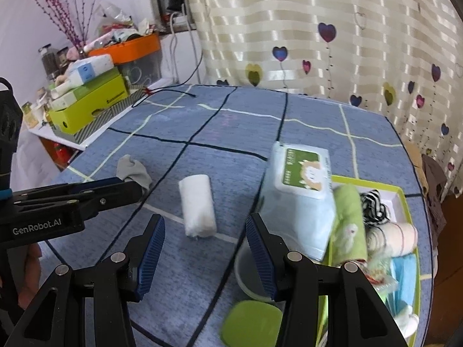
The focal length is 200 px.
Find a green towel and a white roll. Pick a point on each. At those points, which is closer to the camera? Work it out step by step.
Green towel: at (349, 236), depth ≈ 16.1 cm
White roll: at (195, 188), depth ≈ 28.9 cm
Comparison: 16.1 < 28.9
Closer to the camera: green towel
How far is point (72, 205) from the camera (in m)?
0.097
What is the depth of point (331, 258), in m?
0.167
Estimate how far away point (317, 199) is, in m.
0.186
